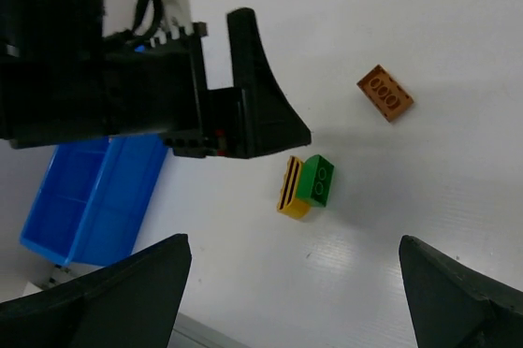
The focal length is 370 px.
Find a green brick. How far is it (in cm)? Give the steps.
Location: (316, 172)
Edge pixels: (309, 204), (321, 157)
Span in the image = √((321 − 309)² + (204 − 157)²) = 49 px
Real span ≈ 5.0 cm
Depth = focal length × real span ÷ span in the image = 370 × 5.0 ÷ 49 = 37.8 cm
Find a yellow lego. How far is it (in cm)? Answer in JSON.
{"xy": [290, 205], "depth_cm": 37.5}
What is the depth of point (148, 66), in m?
0.232
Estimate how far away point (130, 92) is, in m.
0.226
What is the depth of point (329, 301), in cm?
35.0
